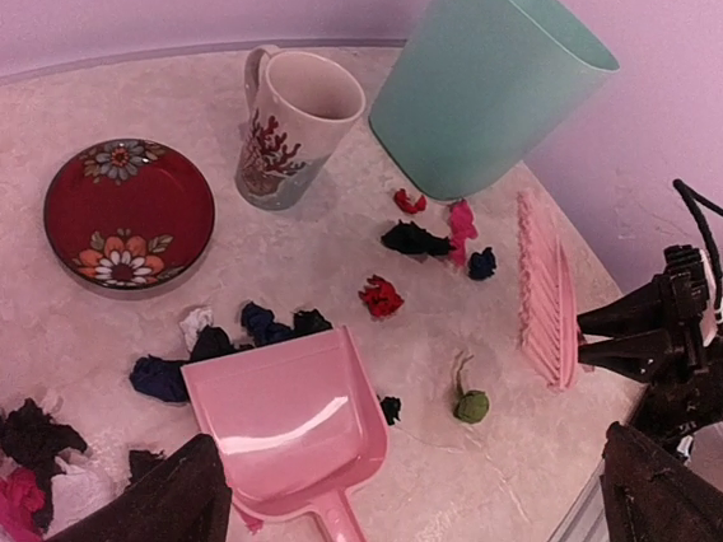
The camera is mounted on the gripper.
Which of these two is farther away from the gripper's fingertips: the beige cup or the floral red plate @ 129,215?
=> the floral red plate
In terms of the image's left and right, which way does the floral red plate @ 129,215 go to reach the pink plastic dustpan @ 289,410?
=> right
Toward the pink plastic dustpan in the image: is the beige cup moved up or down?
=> down
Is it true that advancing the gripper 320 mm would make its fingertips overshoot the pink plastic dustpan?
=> yep
